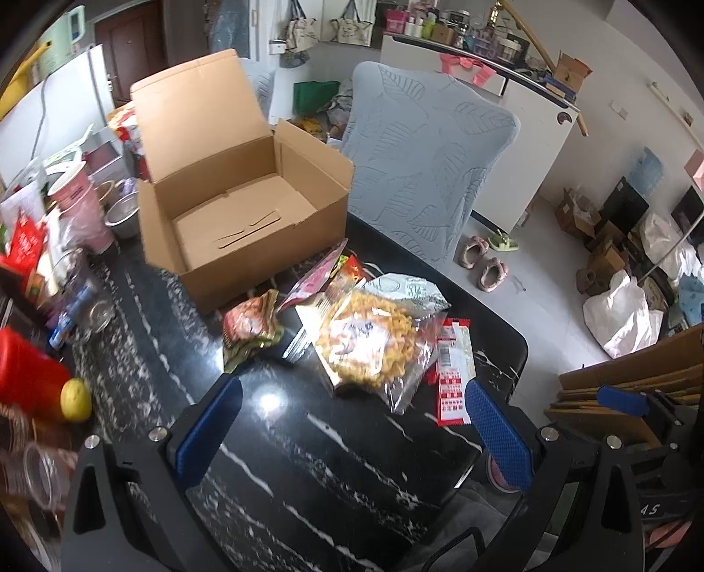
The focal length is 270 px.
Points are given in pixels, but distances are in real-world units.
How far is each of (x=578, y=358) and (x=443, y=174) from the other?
1397 mm

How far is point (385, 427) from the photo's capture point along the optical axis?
26.7 centimetres

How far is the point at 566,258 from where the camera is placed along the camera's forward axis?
1558 millimetres

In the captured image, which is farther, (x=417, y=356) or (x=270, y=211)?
(x=270, y=211)

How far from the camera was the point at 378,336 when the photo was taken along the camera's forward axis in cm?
23.8

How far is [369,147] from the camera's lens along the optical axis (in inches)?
24.80

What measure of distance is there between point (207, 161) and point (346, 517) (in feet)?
1.762

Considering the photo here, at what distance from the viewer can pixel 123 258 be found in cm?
34.8

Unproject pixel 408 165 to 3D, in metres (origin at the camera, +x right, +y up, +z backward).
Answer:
(0.144, 0.330, -0.604)

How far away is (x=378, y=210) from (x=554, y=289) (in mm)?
1412

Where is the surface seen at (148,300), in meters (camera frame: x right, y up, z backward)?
(-0.296, -0.003, -0.315)

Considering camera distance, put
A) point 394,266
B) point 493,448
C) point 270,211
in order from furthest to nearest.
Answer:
point 270,211, point 394,266, point 493,448

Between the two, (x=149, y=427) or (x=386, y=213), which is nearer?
(x=149, y=427)

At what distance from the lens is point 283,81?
1.517 metres

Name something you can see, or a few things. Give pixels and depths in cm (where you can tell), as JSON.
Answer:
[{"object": "red bottle", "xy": [26, 377]}, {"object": "black marble table", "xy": [330, 462], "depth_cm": 24.2}, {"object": "grey-covered chair", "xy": [421, 163], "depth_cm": 58.8}, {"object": "steel bowl", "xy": [119, 215]}, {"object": "lemon", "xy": [75, 398]}, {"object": "open cardboard box", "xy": [246, 220], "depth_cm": 40.2}]

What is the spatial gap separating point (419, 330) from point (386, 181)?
0.513m

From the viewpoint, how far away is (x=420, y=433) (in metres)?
0.265

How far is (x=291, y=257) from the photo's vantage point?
0.346m
